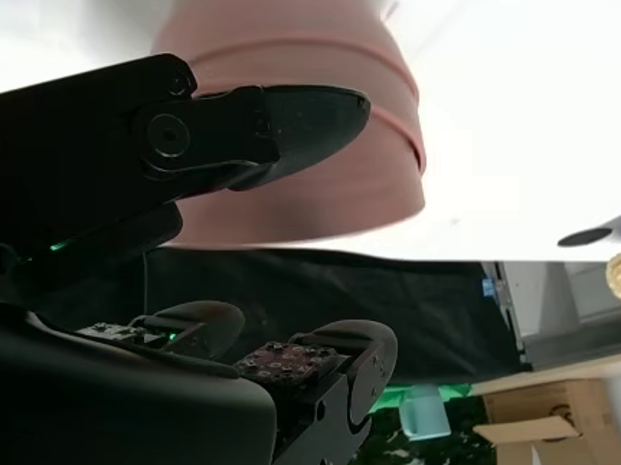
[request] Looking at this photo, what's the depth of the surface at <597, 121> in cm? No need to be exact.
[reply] 40
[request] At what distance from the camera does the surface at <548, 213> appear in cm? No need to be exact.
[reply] 56
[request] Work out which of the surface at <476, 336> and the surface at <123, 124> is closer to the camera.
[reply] surface at <123, 124>
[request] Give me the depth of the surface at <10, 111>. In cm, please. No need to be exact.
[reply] 8
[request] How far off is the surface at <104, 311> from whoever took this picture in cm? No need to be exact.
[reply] 79
